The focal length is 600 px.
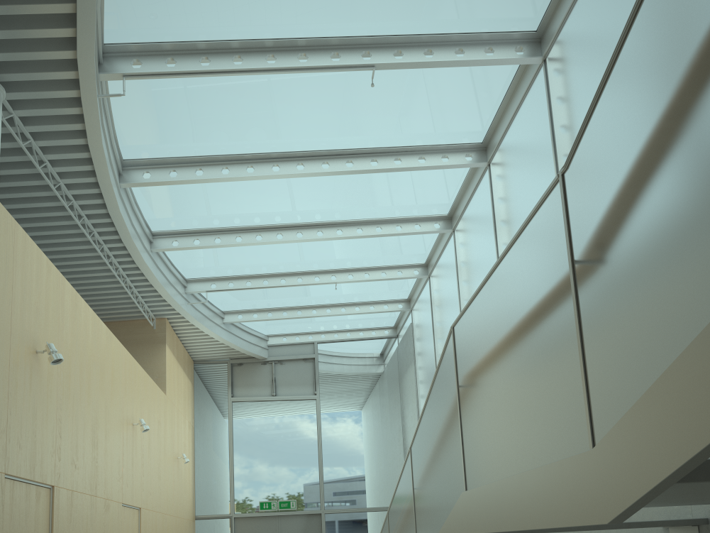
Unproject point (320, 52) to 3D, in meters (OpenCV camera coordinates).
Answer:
(-0.32, -1.91, 6.47)

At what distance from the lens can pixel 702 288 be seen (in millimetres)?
1491

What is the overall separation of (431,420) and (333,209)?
5.48 meters

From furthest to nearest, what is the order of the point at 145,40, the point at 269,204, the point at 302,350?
the point at 302,350, the point at 269,204, the point at 145,40

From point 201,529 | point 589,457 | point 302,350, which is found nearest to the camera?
point 589,457

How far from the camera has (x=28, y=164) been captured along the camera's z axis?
6.72m

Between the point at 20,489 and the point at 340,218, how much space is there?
19.8 feet

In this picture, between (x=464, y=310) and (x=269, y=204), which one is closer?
(x=464, y=310)

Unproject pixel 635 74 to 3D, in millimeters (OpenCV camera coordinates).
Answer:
(783, -509, 1915)

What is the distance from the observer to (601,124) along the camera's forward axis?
81.9 inches

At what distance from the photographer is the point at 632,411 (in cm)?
168

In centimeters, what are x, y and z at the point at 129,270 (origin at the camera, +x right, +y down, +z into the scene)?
(-327, 6, 912)

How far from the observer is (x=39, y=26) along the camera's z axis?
206 inches

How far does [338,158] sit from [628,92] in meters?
6.24

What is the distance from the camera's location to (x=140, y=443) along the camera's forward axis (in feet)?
27.1

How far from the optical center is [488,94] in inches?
293

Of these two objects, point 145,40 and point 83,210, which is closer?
point 145,40

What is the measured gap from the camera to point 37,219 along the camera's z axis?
765 cm

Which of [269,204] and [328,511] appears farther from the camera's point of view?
[328,511]

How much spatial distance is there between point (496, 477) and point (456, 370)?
2.92 feet

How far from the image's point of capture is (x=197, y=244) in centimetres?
969

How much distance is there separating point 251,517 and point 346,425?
2974mm

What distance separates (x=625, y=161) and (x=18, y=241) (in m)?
4.83
